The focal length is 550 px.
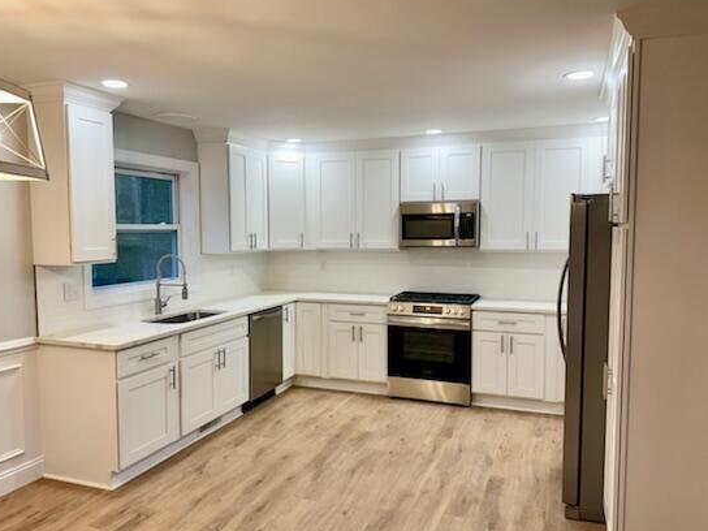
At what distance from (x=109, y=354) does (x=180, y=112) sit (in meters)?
1.85

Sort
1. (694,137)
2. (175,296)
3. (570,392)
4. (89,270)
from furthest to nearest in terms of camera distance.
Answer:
(175,296), (89,270), (570,392), (694,137)

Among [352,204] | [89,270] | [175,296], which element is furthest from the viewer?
[352,204]

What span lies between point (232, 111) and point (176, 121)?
65 centimetres

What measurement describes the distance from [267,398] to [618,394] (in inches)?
134

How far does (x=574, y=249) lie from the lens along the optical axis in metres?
2.95

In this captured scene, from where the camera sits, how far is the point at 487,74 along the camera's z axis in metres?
3.15

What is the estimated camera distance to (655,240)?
2193 mm

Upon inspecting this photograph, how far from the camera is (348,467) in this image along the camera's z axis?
3.65 meters

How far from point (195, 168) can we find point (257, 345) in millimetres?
1636

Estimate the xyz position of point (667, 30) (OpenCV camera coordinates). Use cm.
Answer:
(119, -89, 215)

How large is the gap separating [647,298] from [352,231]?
3.53 meters

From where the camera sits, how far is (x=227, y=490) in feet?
10.8

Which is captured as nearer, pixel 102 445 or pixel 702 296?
pixel 702 296

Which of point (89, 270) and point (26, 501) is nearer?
point (26, 501)

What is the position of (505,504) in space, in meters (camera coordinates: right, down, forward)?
(0.87, 1.37, 3.18)

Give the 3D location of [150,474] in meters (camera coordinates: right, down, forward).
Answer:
(-1.31, 1.34, 3.49)

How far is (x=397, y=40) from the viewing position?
8.37 ft

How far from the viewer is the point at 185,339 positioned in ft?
12.4

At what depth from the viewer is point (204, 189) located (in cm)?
482

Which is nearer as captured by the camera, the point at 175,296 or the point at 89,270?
the point at 89,270

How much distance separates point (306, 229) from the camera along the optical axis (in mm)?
5661

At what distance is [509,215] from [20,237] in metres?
3.82
